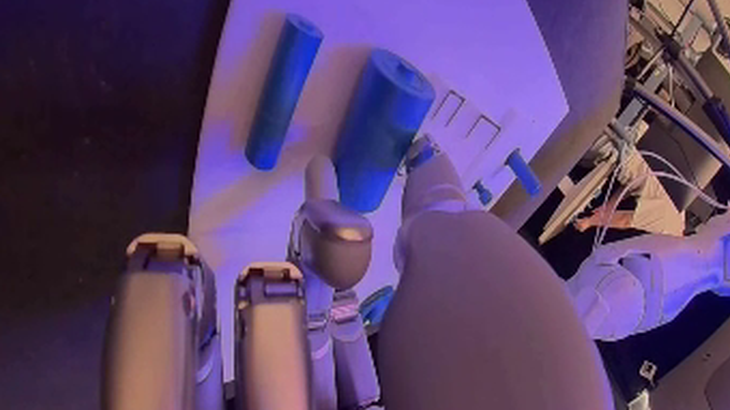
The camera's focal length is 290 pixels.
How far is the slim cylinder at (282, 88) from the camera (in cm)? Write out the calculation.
Real size ~ 5.0 cm
Edges: (256, 169), (305, 22)
Size in pixels = sqrt((305 - 256)**2 + (169 - 22)**2) = 155 px
Depth = focal length * real size / size in pixels = 290 * 5.0 / 155 = 9.4 cm
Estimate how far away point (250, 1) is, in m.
0.079
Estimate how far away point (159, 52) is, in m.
0.073
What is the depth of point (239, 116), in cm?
10.7
